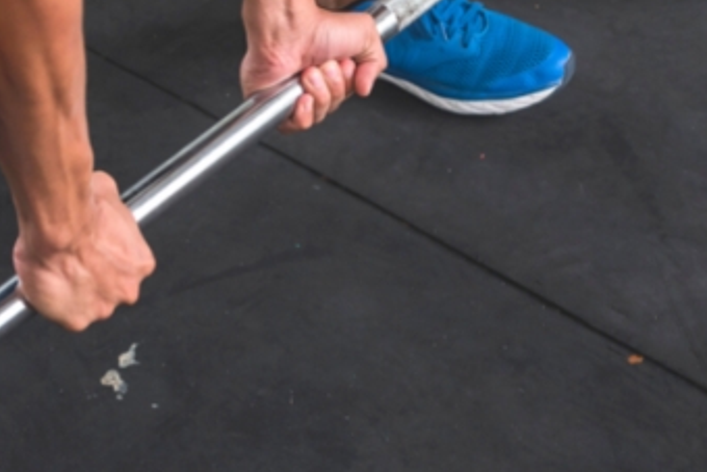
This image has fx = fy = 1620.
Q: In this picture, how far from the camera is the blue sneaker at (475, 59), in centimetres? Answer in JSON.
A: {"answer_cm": 149.5}
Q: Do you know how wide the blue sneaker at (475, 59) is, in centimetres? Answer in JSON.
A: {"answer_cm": 10.1}
